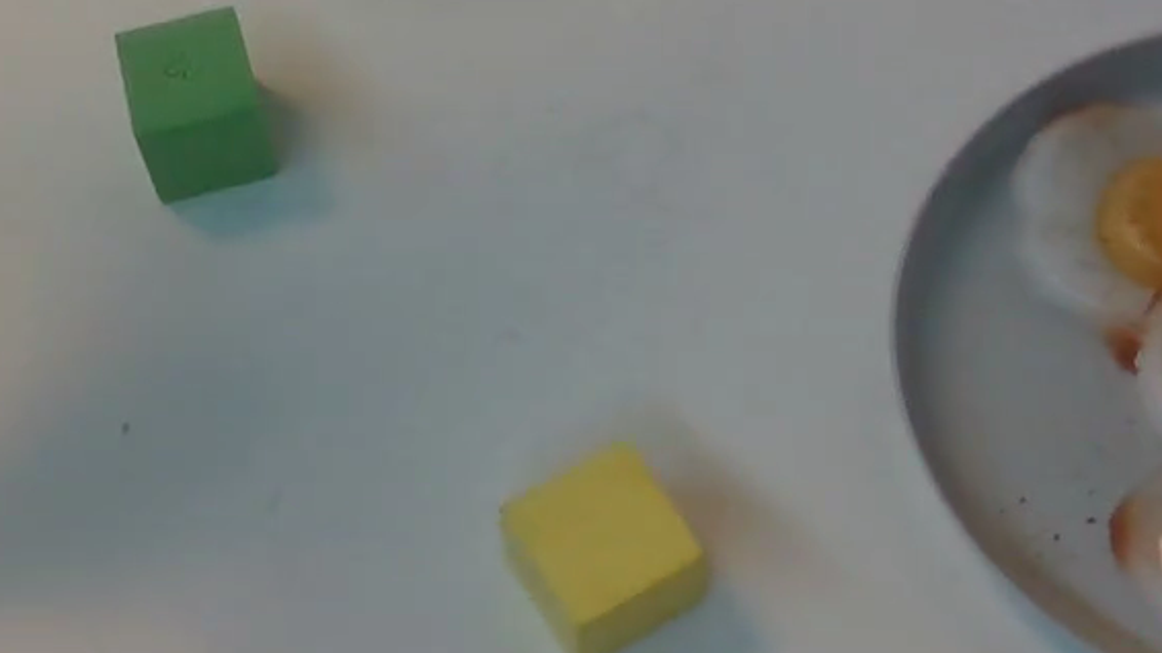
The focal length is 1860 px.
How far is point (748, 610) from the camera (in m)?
0.450
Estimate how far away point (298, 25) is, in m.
0.542
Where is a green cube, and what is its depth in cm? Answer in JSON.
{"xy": [196, 99], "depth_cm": 49.1}
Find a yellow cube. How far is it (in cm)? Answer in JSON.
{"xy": [606, 549], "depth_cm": 42.6}
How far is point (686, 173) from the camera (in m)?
0.504
